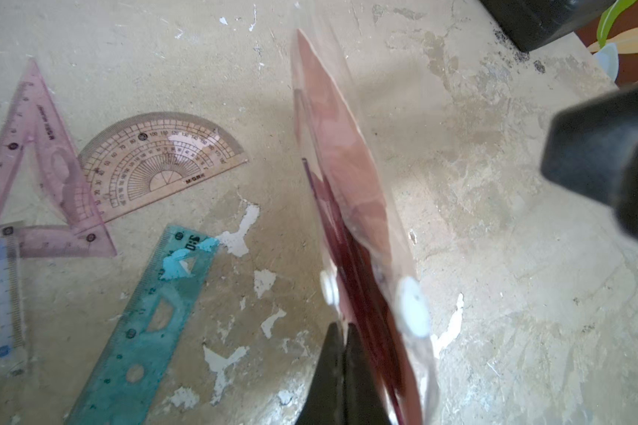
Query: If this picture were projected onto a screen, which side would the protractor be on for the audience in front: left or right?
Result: left
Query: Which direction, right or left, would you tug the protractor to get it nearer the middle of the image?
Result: right
